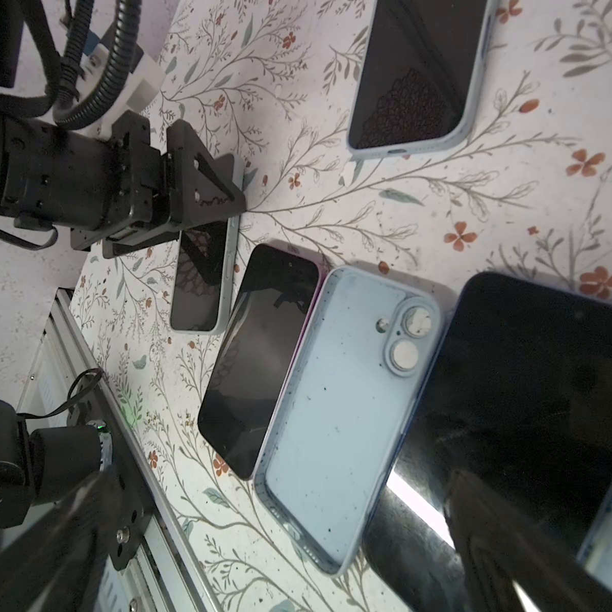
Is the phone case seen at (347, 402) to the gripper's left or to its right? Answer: right
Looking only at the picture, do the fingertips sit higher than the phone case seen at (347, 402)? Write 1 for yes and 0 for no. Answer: 0
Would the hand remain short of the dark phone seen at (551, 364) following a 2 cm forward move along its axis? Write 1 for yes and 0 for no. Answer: 1
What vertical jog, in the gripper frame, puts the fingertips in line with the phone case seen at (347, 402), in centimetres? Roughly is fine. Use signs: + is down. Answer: 5
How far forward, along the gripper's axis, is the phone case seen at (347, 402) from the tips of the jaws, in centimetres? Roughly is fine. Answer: 9
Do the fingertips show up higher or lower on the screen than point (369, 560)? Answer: higher
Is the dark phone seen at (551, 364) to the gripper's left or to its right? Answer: right
